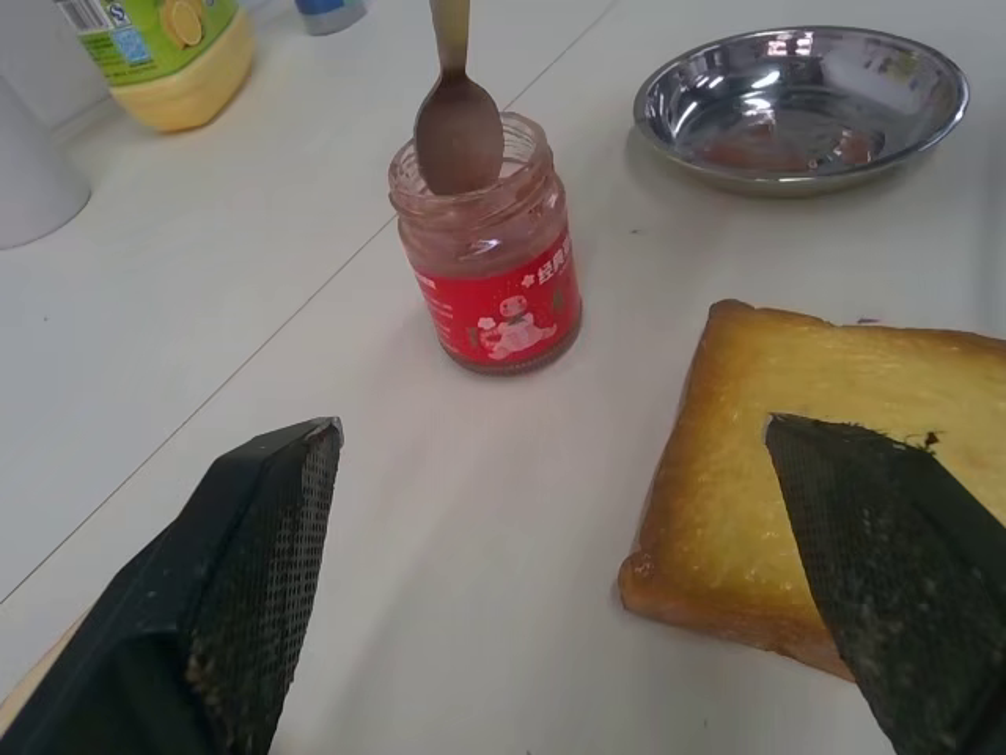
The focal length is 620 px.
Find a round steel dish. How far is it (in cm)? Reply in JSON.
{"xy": [800, 101], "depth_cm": 31.0}
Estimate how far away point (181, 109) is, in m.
0.443
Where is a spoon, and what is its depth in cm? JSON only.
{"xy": [458, 134], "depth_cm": 18.1}
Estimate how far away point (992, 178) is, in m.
0.258
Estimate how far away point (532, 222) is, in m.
0.196
